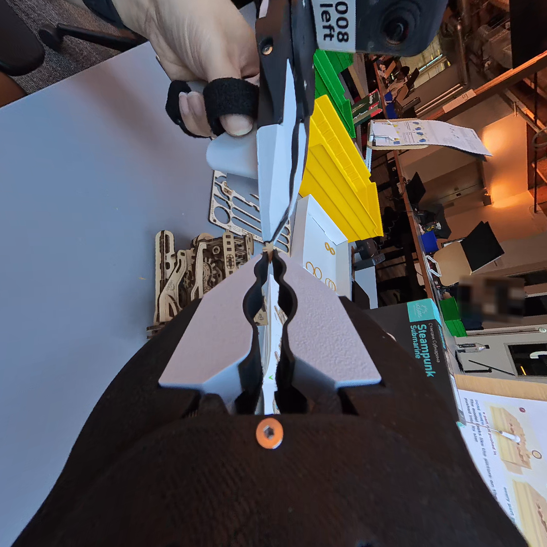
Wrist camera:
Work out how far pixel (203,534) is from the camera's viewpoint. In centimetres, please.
3.8 cm.

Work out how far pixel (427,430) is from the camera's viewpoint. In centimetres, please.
5.4 cm.

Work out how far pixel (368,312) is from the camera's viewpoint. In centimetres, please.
47.7 cm.

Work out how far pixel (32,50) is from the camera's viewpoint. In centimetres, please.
27.0 cm.

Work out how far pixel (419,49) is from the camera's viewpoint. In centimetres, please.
14.9 cm.

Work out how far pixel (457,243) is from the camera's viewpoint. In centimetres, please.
188.7 cm.

